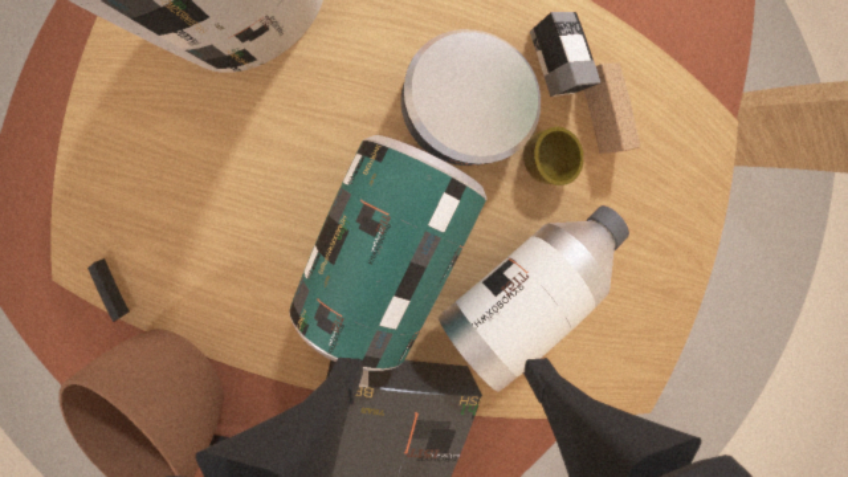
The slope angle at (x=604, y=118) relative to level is 90 degrees.
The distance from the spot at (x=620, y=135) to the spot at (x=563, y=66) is 2.5 inches.
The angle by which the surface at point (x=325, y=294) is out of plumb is 56 degrees.
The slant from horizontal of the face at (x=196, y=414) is 87 degrees.
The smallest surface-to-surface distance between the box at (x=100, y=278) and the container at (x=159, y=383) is 0.8 inches.
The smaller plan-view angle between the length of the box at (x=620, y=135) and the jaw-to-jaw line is 74 degrees.
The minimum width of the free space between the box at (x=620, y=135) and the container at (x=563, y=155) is 1.2 inches.
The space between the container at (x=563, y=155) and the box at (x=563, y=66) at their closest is 1.0 inches.
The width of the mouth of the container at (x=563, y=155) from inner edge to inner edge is 1.4 inches.
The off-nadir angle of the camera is 12 degrees.
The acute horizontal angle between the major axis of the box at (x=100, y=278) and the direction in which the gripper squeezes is 65 degrees.
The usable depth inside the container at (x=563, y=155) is 0.7 inches.
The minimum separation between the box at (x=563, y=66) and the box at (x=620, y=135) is 0.4 inches.
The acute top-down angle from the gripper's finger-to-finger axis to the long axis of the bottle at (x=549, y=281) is 40 degrees.
